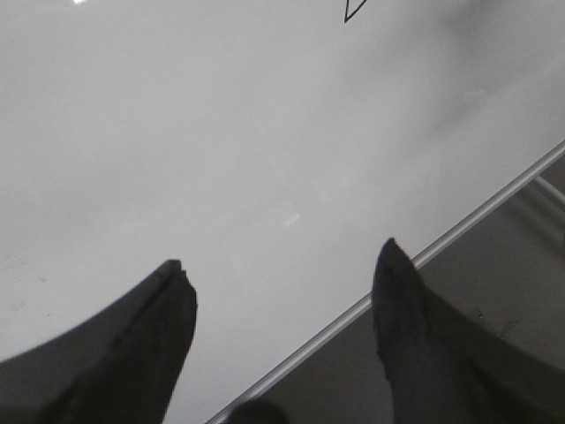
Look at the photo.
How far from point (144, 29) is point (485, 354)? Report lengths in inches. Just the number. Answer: 11.3
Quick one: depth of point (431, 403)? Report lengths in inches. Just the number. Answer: 3.3
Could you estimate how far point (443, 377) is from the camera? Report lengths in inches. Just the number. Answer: 3.1
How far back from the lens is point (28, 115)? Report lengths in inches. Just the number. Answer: 11.0
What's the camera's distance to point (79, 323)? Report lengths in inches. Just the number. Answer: 13.3
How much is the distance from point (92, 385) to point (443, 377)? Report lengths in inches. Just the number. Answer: 2.4
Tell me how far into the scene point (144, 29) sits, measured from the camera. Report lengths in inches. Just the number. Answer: 11.5
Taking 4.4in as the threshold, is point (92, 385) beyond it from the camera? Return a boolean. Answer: False
